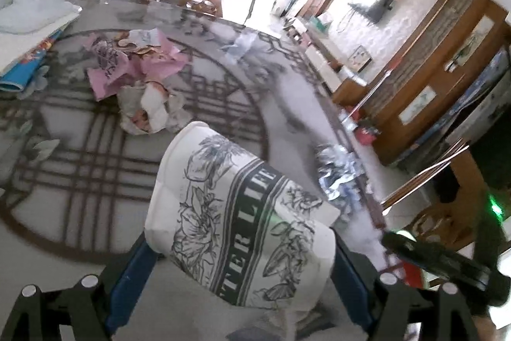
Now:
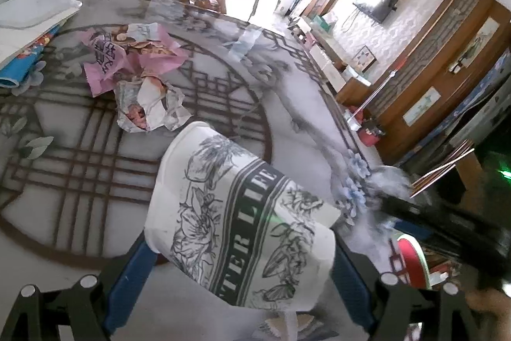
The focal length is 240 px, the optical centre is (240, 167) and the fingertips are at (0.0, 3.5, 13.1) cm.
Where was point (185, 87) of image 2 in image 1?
[185, 90]
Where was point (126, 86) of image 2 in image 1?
[130, 91]
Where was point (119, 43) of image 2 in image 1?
[121, 49]
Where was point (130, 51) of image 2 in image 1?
[133, 57]
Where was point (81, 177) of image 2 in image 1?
[88, 178]
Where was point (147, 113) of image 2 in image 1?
[150, 117]
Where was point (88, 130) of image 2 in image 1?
[93, 133]
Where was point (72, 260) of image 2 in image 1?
[82, 256]
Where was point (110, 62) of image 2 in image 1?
[113, 67]
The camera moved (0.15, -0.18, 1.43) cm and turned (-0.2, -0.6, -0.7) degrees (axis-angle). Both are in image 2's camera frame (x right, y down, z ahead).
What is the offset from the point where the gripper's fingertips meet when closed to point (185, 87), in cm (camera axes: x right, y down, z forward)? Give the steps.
Match in image 1: (185, 90)
Lens distortion: small
With the camera's turn undone = (185, 90) rotated by (0.2, 0.6, 0.7) degrees = (189, 89)
Parallax in x = 189 − 185 = 4 px, too small to triangulate
Depth by eye ≈ 32.4 cm
Right of the camera ≈ -7.8 cm
Down from the camera ≈ -11.5 cm
Offset = (right, down, depth) − fingertips = (-7.8, -11.5, 32.4) − (0.0, 3.5, 13.1) = (-7.8, -15.0, 19.3) cm
Is that point where the fingertips would close? no
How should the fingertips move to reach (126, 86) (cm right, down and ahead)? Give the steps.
Match in image 1: (130, 91)
Lens distortion: too large to triangulate
Depth by eye ≈ 20.6 cm
Right of the camera ≈ -11.1 cm
Down from the camera ≈ -7.9 cm
Offset = (right, down, depth) − fingertips = (-11.1, -7.9, 20.6) − (0.0, 3.5, 13.1) = (-11.1, -11.4, 7.5) cm
Is that point where the fingertips would close? no
